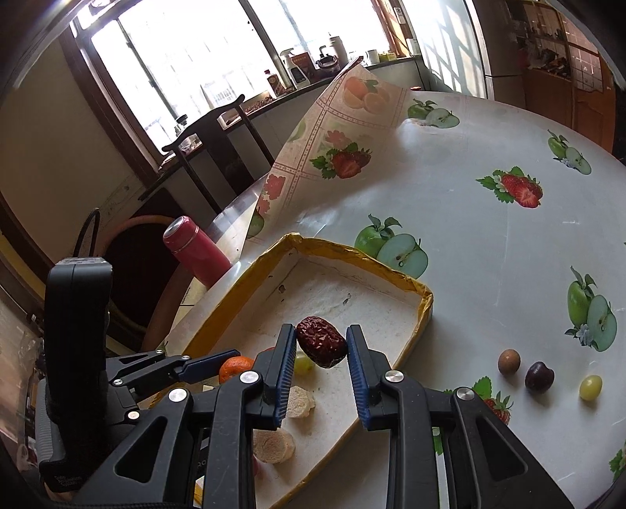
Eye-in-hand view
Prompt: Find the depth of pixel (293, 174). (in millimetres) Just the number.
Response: 364

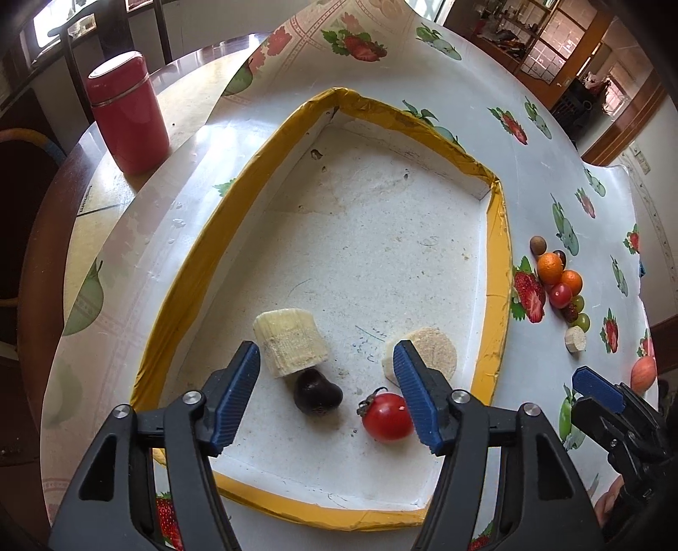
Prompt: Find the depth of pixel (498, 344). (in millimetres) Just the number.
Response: 143

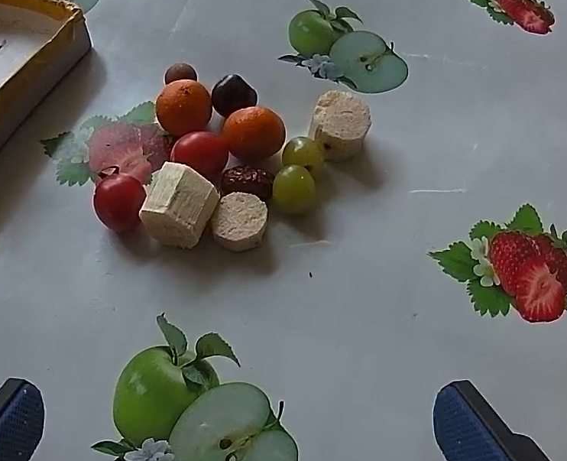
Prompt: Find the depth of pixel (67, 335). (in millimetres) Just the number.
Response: 222

